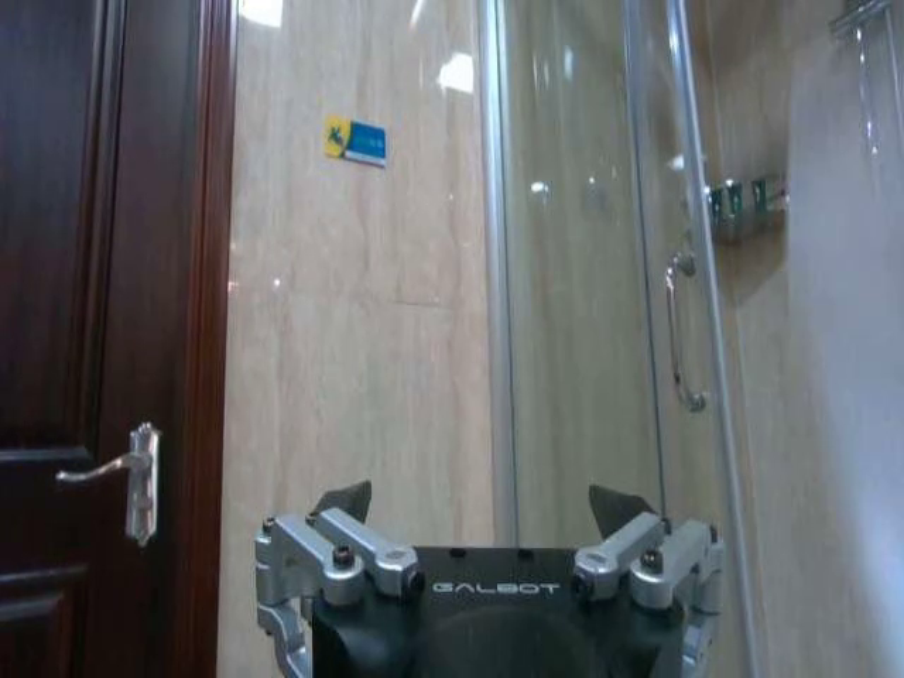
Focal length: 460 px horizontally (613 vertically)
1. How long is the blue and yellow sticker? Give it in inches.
4.7
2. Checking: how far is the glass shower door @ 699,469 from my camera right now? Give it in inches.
23.0
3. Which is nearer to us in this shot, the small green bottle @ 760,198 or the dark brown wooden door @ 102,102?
dark brown wooden door
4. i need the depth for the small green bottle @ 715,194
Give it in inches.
52.2
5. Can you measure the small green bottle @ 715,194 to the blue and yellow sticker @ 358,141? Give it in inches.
40.8
